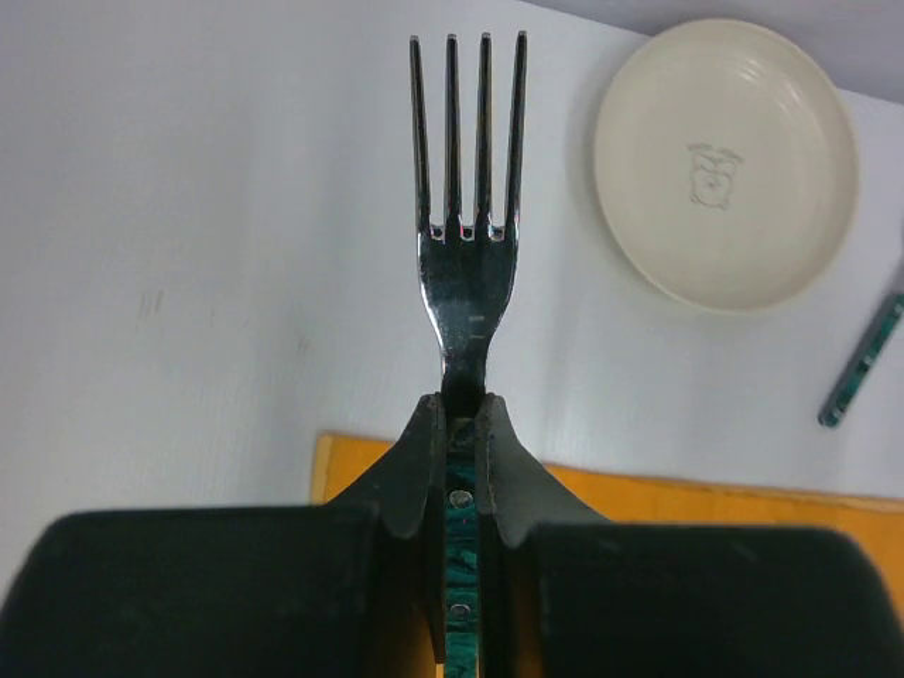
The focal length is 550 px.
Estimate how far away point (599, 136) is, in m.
0.368
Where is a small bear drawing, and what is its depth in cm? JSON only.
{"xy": [714, 168], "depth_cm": 38.9}
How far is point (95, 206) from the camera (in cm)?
32.5
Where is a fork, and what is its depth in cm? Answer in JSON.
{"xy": [466, 262], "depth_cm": 12.7}
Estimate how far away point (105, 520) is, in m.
0.034
